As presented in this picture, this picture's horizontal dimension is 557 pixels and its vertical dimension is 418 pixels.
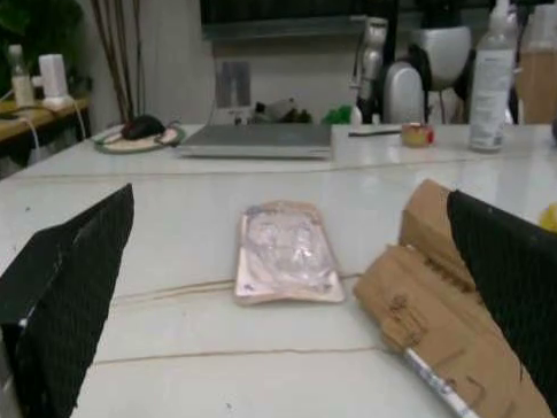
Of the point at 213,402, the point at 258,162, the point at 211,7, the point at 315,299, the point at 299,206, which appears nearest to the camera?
the point at 213,402

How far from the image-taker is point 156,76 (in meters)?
2.630

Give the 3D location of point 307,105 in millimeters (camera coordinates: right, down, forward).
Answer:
(186, -518, 2492)

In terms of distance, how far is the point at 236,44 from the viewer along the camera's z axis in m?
2.469

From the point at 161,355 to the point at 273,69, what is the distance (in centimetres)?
232.5

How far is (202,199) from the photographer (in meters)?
0.535

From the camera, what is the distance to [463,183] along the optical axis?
1.804 feet

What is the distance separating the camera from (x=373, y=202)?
0.501m

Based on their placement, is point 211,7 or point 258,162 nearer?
point 258,162

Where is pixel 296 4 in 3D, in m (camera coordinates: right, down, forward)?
(0.108, -0.933, 2.245)

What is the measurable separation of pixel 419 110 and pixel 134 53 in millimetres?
2241

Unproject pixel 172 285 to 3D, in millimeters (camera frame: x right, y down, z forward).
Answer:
(-104, 56, 360)

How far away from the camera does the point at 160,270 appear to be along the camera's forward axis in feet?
1.249

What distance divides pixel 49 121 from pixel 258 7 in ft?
4.485

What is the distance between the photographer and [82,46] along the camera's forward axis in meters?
2.644

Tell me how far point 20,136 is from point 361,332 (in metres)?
1.391

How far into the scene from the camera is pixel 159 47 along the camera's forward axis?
2.575 meters

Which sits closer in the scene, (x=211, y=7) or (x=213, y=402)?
(x=213, y=402)

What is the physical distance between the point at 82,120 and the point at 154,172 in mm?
1238

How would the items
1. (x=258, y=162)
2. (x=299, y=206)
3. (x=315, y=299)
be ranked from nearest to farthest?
(x=315, y=299) → (x=299, y=206) → (x=258, y=162)

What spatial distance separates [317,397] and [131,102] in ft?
8.499

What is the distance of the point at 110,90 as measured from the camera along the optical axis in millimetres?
2709

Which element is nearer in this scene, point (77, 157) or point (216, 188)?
point (216, 188)
